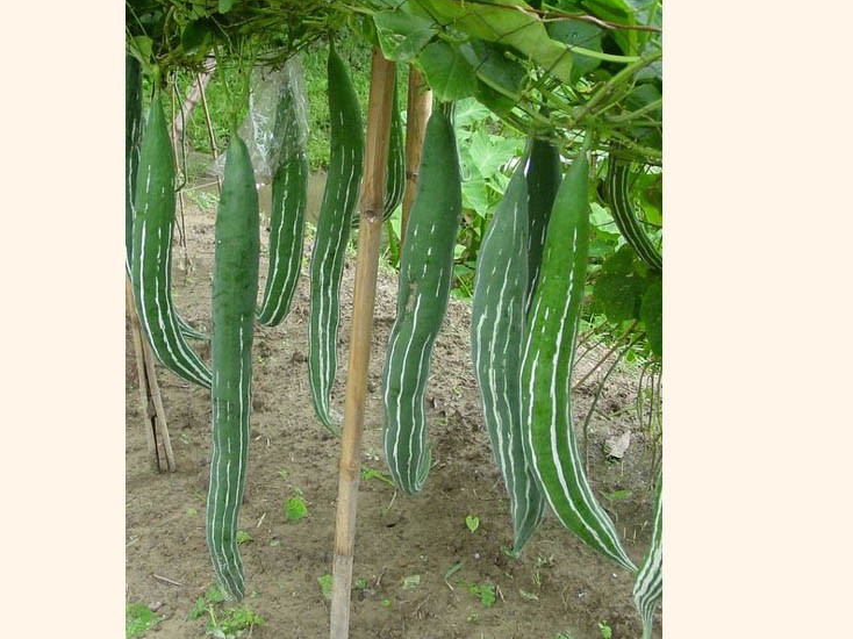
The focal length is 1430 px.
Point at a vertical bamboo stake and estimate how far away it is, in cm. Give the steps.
Position in the image: (149, 388)
Edges: (126, 274), (167, 469)
Size in the image = √((167 − 126)² + (469 − 274)²) = 199 px
Physical size ≈ 39.1 cm
Depth = focal length × physical size / size in the image = 1430 × 39.1 / 199 = 281.0 cm
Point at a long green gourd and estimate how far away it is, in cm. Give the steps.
Position in the image: (234, 360)
Edges: (227, 594), (237, 137)
Size in the image = √((237 − 227)² + (594 − 137)²) = 457 px
Physical size ≈ 61.7 cm
Depth = focal length × physical size / size in the image = 1430 × 61.7 / 457 = 193.1 cm
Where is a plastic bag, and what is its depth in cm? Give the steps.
Position in the image: (267, 115)
Edges: (257, 186), (293, 56)
Size in the image = √((293 − 257)² + (186 − 56)²) = 135 px
Physical size ≈ 20.3 cm
Depth = focal length × physical size / size in the image = 1430 × 20.3 / 135 = 215.0 cm
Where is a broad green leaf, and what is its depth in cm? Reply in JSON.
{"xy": [500, 23], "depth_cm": 156.8}
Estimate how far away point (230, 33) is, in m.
1.96
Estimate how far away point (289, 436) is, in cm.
306.3
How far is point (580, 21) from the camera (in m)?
1.56
